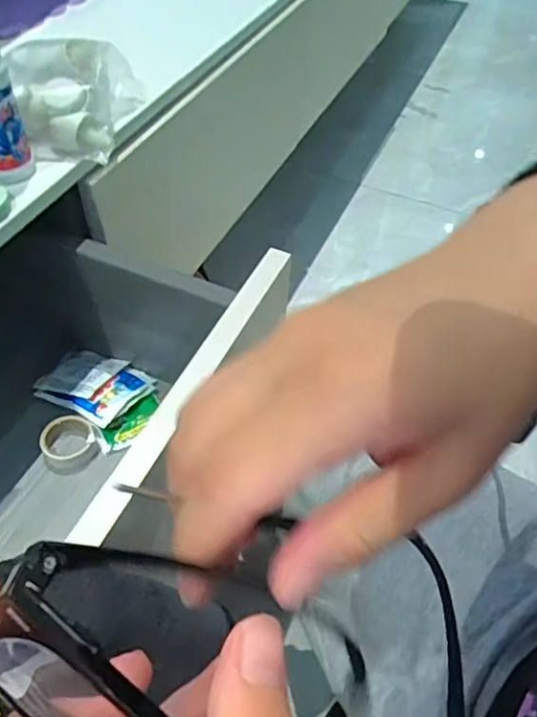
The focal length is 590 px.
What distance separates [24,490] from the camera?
20.42 inches

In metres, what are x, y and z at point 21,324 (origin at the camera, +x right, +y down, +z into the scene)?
(-0.227, -0.031, 0.553)

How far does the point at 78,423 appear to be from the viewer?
55.4 centimetres

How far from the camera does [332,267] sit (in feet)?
3.71

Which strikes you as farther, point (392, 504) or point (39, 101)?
point (39, 101)

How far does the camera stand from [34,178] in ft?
1.56

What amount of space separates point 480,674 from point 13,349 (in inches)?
18.47

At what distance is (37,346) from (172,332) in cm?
13.6

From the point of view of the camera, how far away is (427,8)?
2.19 meters

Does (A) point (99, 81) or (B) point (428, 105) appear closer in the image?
(A) point (99, 81)

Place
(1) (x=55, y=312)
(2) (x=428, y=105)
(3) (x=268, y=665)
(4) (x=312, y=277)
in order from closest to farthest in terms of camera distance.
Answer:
(3) (x=268, y=665), (1) (x=55, y=312), (4) (x=312, y=277), (2) (x=428, y=105)

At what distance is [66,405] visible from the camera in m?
0.57

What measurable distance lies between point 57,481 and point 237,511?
0.43m

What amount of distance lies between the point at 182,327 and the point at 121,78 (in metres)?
0.23

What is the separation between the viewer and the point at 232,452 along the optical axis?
142 millimetres

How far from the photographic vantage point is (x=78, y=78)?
0.51 meters

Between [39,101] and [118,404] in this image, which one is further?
[118,404]

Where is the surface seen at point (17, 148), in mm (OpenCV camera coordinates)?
(-187, -156, 453)

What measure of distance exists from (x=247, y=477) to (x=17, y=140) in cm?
40.9

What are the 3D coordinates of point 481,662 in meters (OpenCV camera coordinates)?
(0.126, 0.180, 0.340)

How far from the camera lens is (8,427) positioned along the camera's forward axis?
22.39 inches

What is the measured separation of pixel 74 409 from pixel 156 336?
0.344 feet

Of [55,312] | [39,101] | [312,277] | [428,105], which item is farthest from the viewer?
[428,105]
